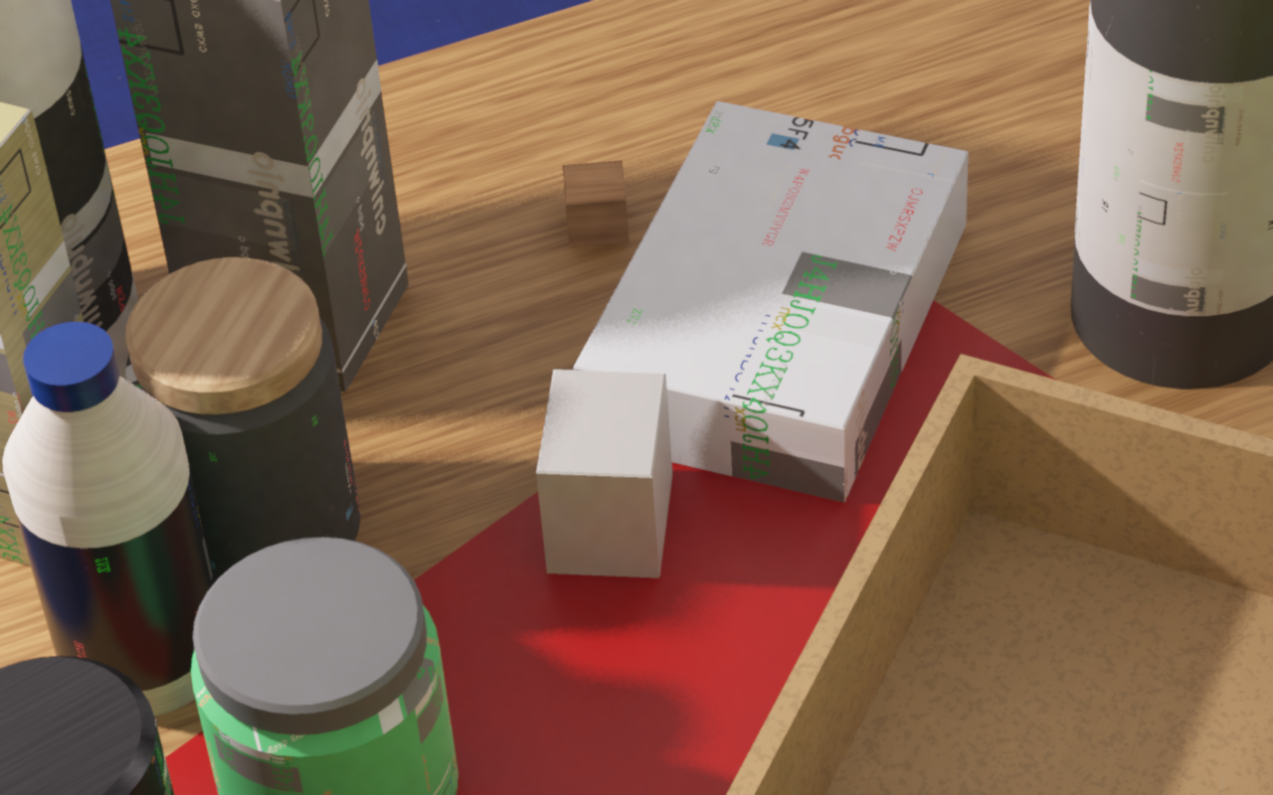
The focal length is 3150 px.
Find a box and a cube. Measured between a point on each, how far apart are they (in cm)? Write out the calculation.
Box: at (785, 292), depth: about 121.8 cm
Cube: at (596, 204), depth: about 128.8 cm
Offset across the image: about 8.3 cm
Depth offset = 128.8 - 121.8 = 7.0 cm
Straight-line distance = sqrt(offset across the image^2 + depth offset^2) = sqrt(8.3^2 + 7.0^2) = 10.9 cm
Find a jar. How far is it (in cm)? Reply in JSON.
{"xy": [249, 402], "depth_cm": 110.3}
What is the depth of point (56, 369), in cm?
104.6
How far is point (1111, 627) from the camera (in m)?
1.14
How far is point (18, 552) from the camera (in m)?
1.19
